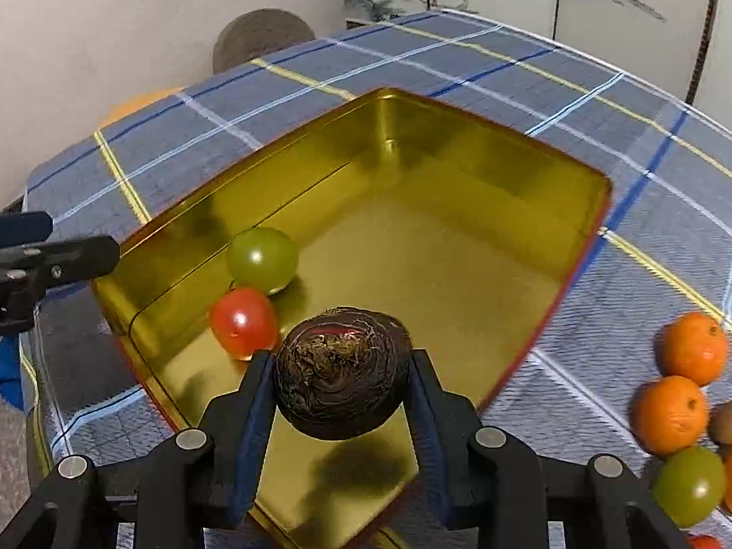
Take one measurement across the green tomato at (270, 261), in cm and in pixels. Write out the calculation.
Actual size ≈ 3.6 cm
Edge pixels: (228, 249), (296, 269)
Size in the image = √((296 − 228)² + (269 − 249)²) = 71 px
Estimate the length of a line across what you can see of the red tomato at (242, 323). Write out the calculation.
Actual size ≈ 3.0 cm
Edge pixels: (215, 336), (274, 309)
Size in the image = √((274 − 215)² + (336 − 309)²) = 65 px
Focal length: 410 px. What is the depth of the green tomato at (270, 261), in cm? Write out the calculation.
Depth = focal length × actual size ÷ size in the image = 410 × 3.6 ÷ 71 = 20.8 cm
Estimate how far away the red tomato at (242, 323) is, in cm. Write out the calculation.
Depth = focal length × actual size ÷ size in the image = 410 × 3.0 ÷ 65 = 18.9 cm
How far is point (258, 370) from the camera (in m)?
0.102
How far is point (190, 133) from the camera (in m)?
0.363
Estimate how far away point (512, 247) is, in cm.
22.4
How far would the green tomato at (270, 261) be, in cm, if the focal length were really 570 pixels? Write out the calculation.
Depth = focal length × actual size ÷ size in the image = 570 × 3.6 ÷ 71 = 28.9 cm
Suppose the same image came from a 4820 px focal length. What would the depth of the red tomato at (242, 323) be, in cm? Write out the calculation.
Depth = focal length × actual size ÷ size in the image = 4820 × 3.0 ÷ 65 = 222.5 cm
